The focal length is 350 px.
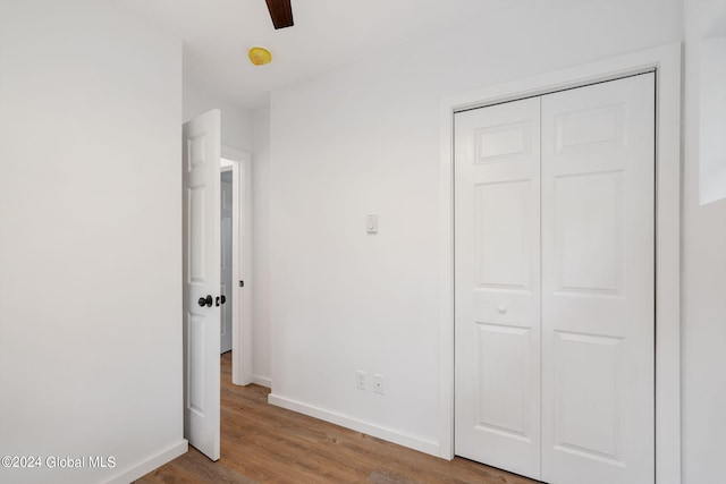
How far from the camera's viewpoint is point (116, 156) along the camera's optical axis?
1.78 meters

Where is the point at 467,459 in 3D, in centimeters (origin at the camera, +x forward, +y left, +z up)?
(196, -59, -123)

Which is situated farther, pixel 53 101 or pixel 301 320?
pixel 301 320

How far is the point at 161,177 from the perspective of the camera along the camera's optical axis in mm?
1979

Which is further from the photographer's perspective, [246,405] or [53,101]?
[246,405]

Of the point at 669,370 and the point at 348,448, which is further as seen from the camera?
the point at 348,448

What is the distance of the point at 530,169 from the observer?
1.79 m

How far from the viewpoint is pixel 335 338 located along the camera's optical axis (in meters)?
2.42

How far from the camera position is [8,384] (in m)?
1.41

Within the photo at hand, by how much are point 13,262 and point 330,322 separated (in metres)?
1.66

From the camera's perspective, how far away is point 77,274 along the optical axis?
1633 mm

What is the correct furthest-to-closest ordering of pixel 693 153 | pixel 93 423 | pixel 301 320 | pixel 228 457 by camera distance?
pixel 301 320 → pixel 228 457 → pixel 93 423 → pixel 693 153

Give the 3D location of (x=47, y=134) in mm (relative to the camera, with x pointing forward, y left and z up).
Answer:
(1540, 1408, 480)

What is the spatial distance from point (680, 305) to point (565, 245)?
1.60 ft

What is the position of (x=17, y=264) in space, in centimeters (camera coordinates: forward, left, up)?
(145, 145, -10)

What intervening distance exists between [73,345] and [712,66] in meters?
2.92

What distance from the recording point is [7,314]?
4.66 feet

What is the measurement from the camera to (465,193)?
6.44 feet

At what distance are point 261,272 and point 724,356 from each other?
113 inches

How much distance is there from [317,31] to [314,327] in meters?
1.92

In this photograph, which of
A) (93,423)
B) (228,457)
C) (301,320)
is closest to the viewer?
(93,423)

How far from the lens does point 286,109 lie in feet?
8.79

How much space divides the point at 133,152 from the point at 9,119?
48cm
